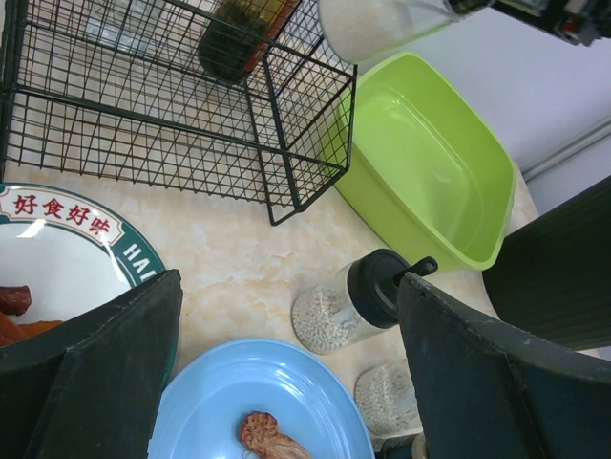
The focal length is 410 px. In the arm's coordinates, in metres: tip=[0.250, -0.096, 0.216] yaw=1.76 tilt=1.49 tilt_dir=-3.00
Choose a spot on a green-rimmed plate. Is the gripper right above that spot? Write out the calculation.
Green-rimmed plate: at (72, 252)
Going straight down, the gripper lands at: (133, 396)
Offset right in the image ≈ -0.069 m
Offset up in the image ≈ 0.092 m
Image right, in the arm's axes = (cos(yaw), sin(yaw)) = (cos(1.76), sin(1.76)) = (-0.188, 0.982)
Image up, in the arm's axes = (-sin(yaw), cos(yaw)) = (-0.982, -0.188)
Move = offset right × image right + offset up × image up = -0.069 × (-0.188, 0.982) + 0.092 × (-0.982, -0.188) = (-0.077, -0.085) m
Goal = tip + move = (0.250, -0.096) + (-0.077, -0.085) = (0.173, -0.181) m
Distance to move = √((-0.077)² + (-0.085)²) = 0.115 m
Lined up (within 0.02 m)? 0.115 ≥ 0.02, so no
